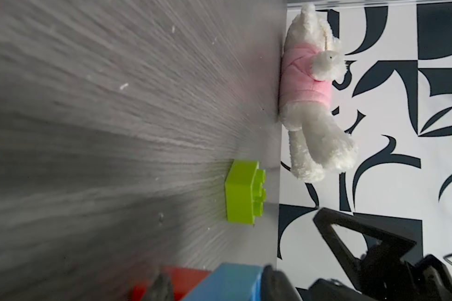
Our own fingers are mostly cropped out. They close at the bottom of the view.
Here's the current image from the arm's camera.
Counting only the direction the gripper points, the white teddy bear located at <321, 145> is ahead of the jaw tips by 346 mm.
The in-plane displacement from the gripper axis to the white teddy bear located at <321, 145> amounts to 167 mm to the right and 167 mm down.
